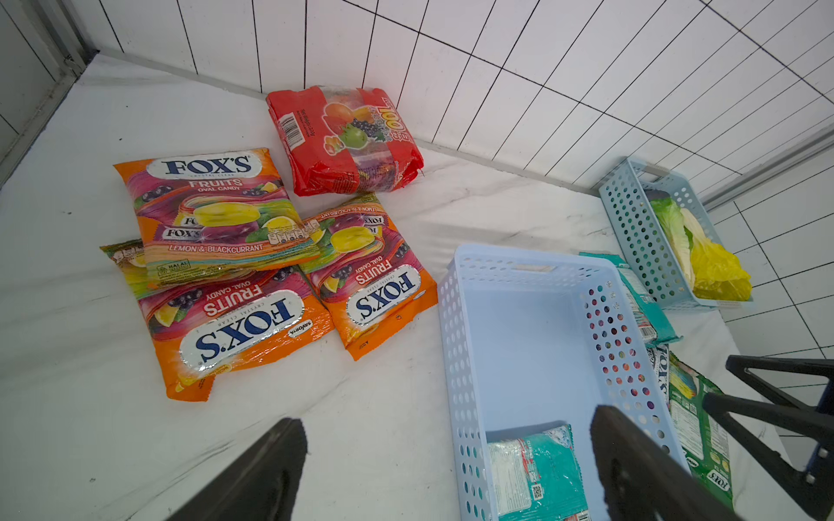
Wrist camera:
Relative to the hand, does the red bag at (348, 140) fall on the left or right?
I'm going with left.
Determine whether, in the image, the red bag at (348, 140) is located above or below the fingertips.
The red bag at (348, 140) appears above the fingertips in the image.
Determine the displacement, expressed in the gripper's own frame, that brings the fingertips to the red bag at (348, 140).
You'd move 98 mm to the left, 50 mm up and 318 mm forward.
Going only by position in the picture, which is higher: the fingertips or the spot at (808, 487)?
The fingertips are higher in the picture.
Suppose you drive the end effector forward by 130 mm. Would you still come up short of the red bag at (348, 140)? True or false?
true
